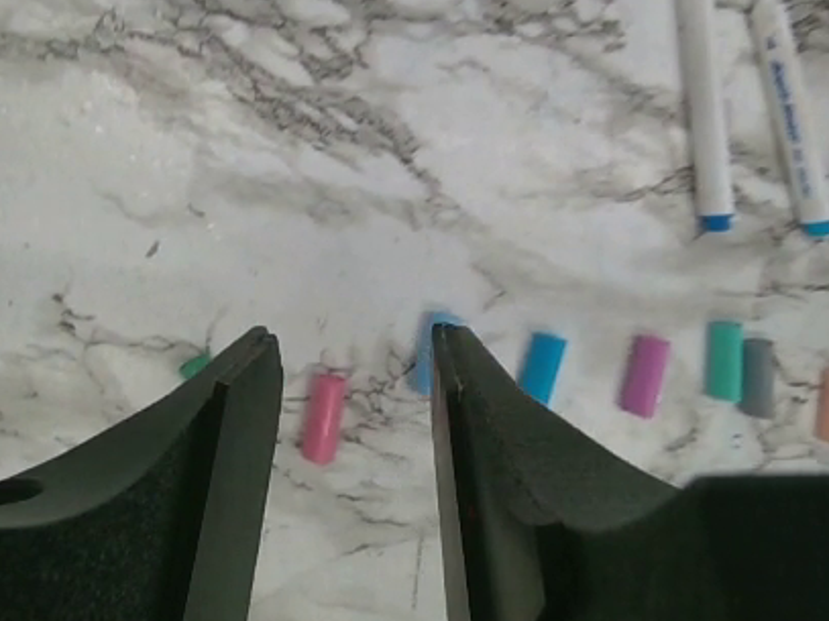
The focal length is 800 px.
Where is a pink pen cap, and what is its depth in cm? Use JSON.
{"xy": [318, 446], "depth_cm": 28.8}
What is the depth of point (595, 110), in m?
0.302
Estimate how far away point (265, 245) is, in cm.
28.4
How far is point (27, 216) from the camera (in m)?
0.268
